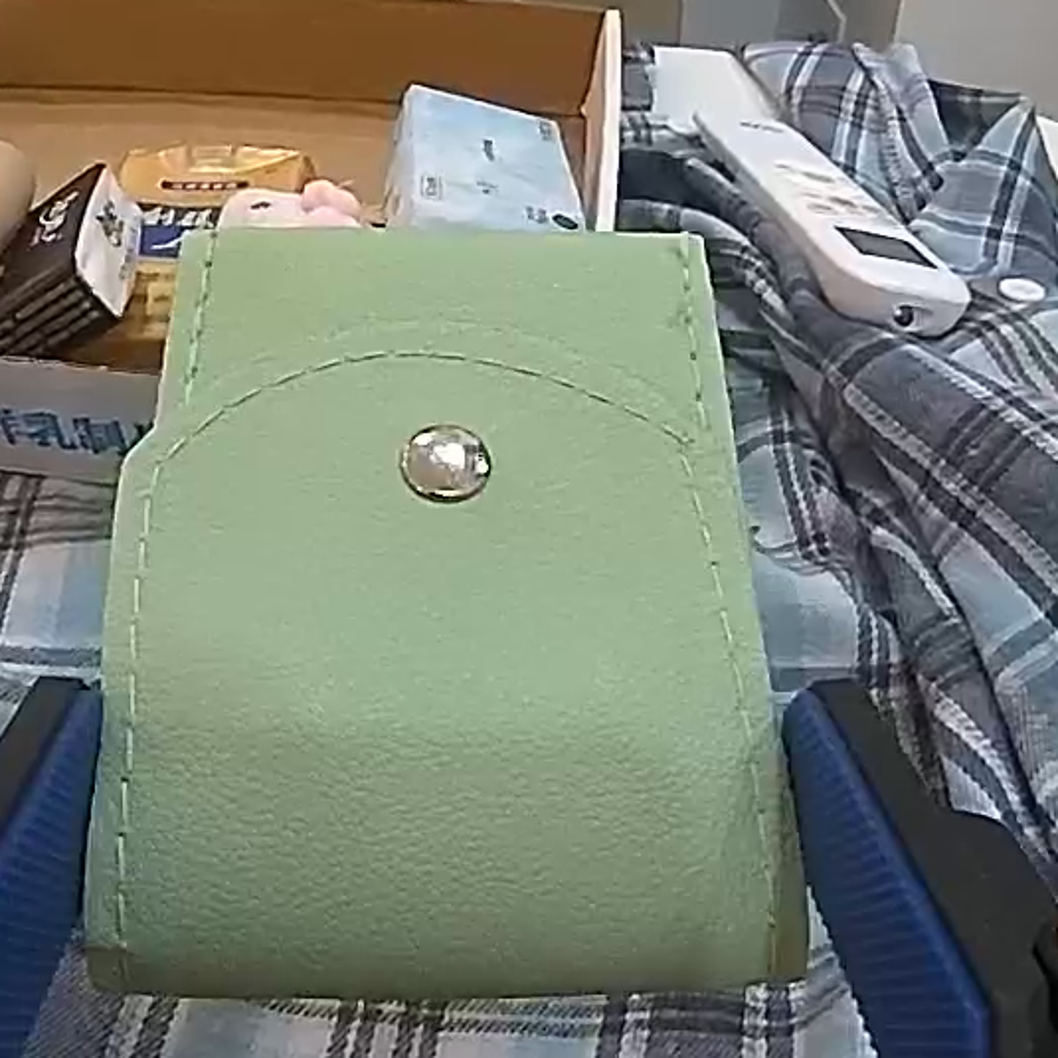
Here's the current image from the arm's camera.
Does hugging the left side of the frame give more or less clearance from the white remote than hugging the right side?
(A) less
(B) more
(B) more
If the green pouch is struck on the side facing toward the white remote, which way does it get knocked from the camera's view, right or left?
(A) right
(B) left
(B) left
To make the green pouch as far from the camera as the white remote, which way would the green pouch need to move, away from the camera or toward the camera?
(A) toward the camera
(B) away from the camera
(B) away from the camera
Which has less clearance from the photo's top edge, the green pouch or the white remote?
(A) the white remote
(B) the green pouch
(A) the white remote
